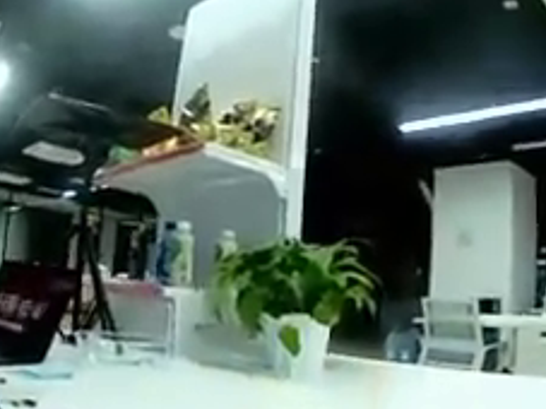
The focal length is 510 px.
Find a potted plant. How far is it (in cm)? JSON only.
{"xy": [287, 289], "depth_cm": 104.3}
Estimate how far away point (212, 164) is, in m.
1.379
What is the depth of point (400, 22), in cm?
328.9
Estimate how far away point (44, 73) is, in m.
4.305
